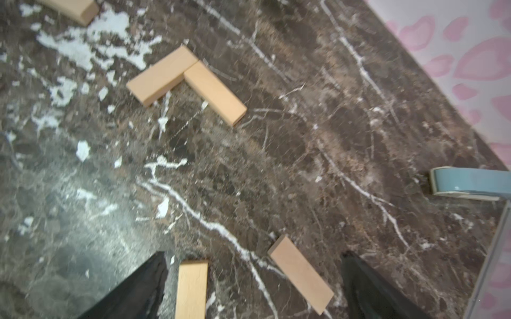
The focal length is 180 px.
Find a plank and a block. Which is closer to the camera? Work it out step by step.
Plank: pixel (192, 281), depth ≈ 19.0 cm
Block: pixel (284, 253), depth ≈ 21.7 cm
Comparison: 19.0 < 21.7
Closer: plank
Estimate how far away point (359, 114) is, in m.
0.303
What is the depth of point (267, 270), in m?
0.222
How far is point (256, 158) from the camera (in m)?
0.247
